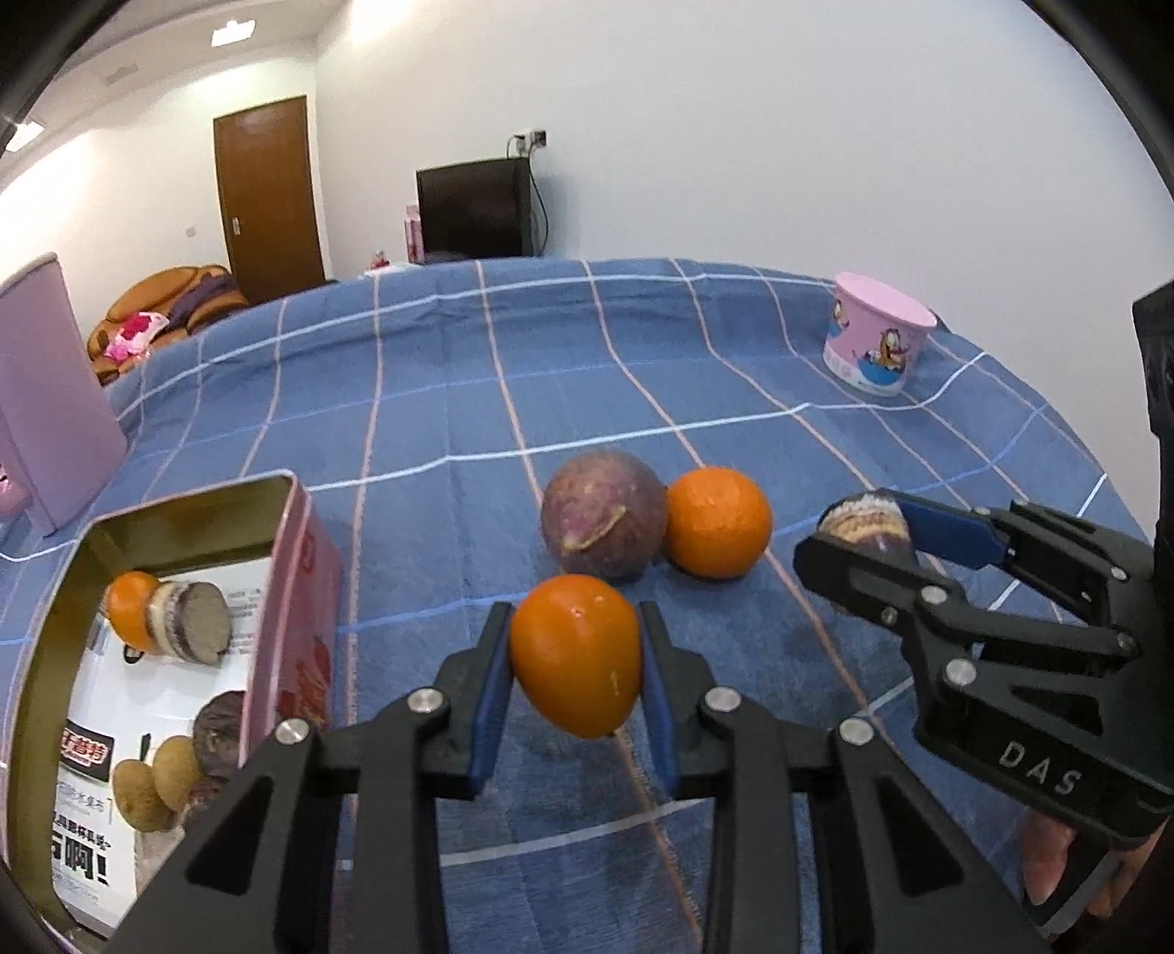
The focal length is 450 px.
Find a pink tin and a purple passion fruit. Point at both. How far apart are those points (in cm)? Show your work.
Pink tin: pixel (298, 588), depth ≈ 12.7 cm
Purple passion fruit: pixel (604, 514), depth ≈ 14.6 cm
Offset across the image ≈ 10.4 cm
Depth offset = 14.6 − 12.7 = 1.9 cm
Total distance = √(offset across the image² + depth offset²) = √(10.4² + 1.9²) = 10.6 cm
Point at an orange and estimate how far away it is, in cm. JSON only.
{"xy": [577, 654], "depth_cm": 9.4}
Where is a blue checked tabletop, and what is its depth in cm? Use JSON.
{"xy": [734, 353], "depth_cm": 34.9}
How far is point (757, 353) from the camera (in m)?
0.353
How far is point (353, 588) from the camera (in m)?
0.168
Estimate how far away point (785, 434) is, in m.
0.254
